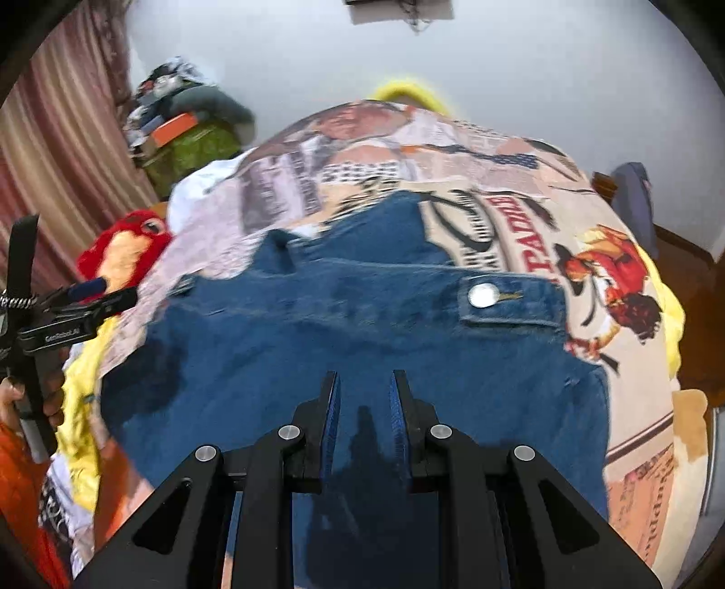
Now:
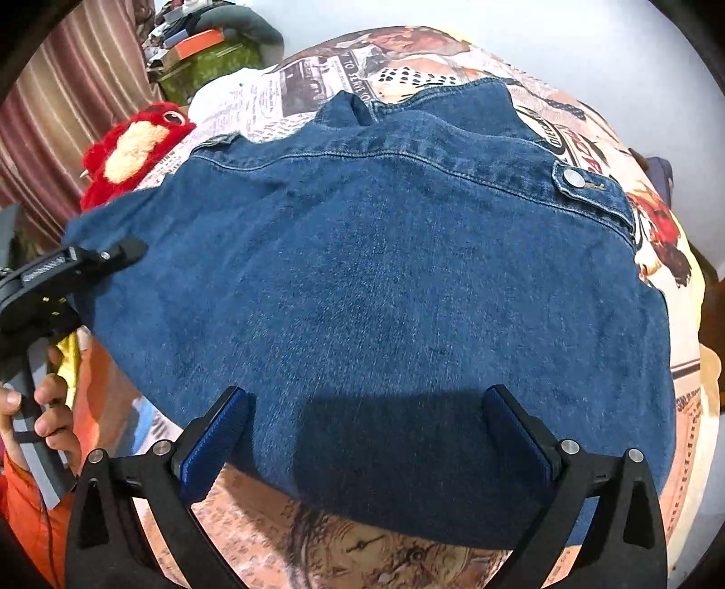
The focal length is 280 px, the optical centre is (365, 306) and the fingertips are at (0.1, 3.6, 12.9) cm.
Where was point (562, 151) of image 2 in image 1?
[489, 244]
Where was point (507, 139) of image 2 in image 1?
[409, 270]
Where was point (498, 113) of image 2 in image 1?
[401, 237]
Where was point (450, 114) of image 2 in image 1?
[359, 246]
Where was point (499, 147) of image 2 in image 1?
[399, 284]
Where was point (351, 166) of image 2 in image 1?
[270, 330]
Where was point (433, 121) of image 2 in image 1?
[335, 271]
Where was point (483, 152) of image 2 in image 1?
[385, 291]
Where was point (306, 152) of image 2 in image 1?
[238, 309]
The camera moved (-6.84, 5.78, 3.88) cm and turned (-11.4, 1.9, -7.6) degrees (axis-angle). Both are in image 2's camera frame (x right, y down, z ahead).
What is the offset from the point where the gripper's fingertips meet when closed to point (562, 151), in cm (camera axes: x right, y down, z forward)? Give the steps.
Same point in image 1: (489, 244)
Lens distortion: too large to triangulate
Depth by eye ≈ 17.9 cm
Right of the camera ≈ 18.1 cm
Down from the camera ≈ -14.3 cm
From the fingertips = (right, down, depth) - fingertips = (18.1, -14.3, 17.9) - (0.1, 3.6, 12.9) = (18.0, -17.9, 5.0) cm
Would the fingertips close on that exact spot? no
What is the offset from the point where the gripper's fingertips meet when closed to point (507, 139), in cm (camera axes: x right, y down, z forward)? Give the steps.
Same point in image 1: (409, 270)
Lens distortion: too large to triangulate
Depth by eye ≈ 14.5 cm
Right of the camera ≈ 9.5 cm
Down from the camera ≈ -11.2 cm
From the fingertips = (right, down, depth) - fingertips = (9.5, -11.2, 14.5) - (0.1, 3.6, 12.9) = (9.4, -14.8, 1.6) cm
Would the fingertips close on that exact spot? no
